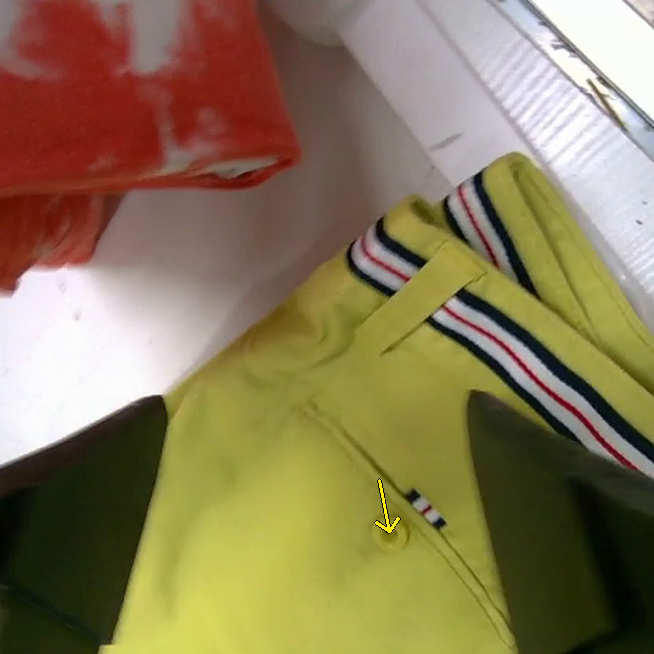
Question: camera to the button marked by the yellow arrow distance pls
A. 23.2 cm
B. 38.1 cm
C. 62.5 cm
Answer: A

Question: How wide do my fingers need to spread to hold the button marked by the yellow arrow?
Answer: 1.5 cm

